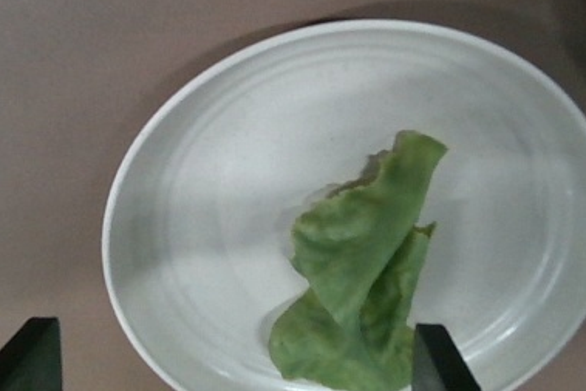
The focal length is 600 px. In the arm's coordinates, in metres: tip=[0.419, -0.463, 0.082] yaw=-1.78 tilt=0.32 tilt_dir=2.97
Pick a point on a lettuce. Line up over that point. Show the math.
Lettuce: at (365, 283)
Where the gripper would land: (246, 196)
Offset right in the image ≈ 0.043 m
Offset up in the image ≈ -0.013 m
Image right, in the arm's axes = (cos(yaw), sin(yaw)) = (cos(-1.78), sin(-1.78)) = (-0.208, -0.978)
Image up, in the arm's axes = (-sin(yaw), cos(yaw)) = (0.978, -0.208)
Move = offset right × image right + offset up × image up = 0.043 × (-0.208, -0.978) + (-0.013) × (0.978, -0.208) = (-0.022, -0.039) m
Target = tip + move = (0.419, -0.463) + (-0.022, -0.039) = (0.397, -0.502) m
Length of the move = √((-0.022)² + (-0.039)²) = 0.045 m
Lined up to begin with (within 0.02 m)? 0.045 ≥ 0.02, so no
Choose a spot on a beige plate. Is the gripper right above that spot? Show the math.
Beige plate: at (177, 214)
Where the gripper would land: (246, 196)
Offset right in the image ≈ -0.028 m
Offset up in the image ≈ -0.007 m
Image right, in the arm's axes = (cos(yaw), sin(yaw)) = (cos(-1.78), sin(-1.78)) = (-0.208, -0.978)
Image up, in the arm's axes = (-sin(yaw), cos(yaw)) = (0.978, -0.208)
Move = offset right × image right + offset up × image up = -0.028 × (-0.208, -0.978) + (-0.007) × (0.978, -0.208) = (-0.001, 0.029) m
Target = tip + move = (0.419, -0.463) + (-0.001, 0.029) = (0.418, -0.434) m
Length of the move = √((-0.001)² + 0.029²) = 0.029 m
Lined up (within 0.02 m)? 0.029 ≥ 0.02, so no
